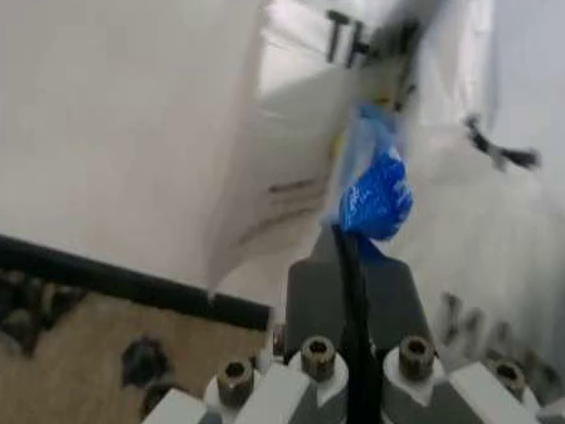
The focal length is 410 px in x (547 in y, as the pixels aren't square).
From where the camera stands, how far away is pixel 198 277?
0.614 meters

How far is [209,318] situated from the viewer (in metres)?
0.666

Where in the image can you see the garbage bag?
[510, 261]

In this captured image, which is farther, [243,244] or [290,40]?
[243,244]

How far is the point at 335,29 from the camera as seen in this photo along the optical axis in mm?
325

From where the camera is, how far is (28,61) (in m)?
0.401

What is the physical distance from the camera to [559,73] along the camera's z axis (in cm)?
44.6

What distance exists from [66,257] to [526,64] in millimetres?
593

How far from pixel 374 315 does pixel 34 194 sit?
0.507 metres

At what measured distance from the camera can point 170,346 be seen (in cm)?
61.7

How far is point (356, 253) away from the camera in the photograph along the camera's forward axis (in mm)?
120

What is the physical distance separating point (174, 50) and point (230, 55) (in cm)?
5.3

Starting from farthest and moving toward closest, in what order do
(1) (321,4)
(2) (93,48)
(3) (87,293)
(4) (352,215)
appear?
(3) (87,293) > (2) (93,48) > (1) (321,4) > (4) (352,215)

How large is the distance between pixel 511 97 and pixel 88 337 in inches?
23.04

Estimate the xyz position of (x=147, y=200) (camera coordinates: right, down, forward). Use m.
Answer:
(-0.164, -0.009, 0.513)

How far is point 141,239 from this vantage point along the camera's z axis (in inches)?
21.79

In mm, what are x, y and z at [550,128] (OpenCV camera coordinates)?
(333, -77, 492)

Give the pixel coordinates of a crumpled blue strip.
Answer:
(374, 190)

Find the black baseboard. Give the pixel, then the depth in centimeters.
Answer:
(71, 274), 57.6 centimeters

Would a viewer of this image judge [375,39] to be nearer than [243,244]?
Yes
